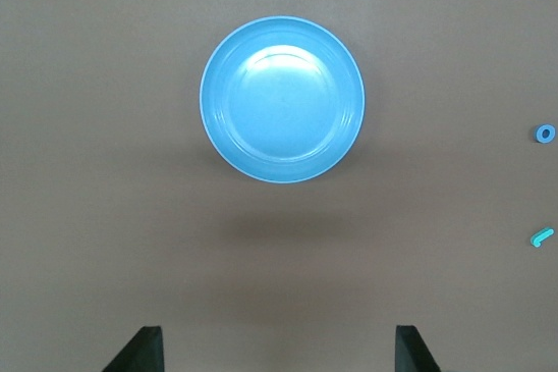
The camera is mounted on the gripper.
Measured from the fingertips, the blue plate located at (281, 99) is 14.5 inches away.
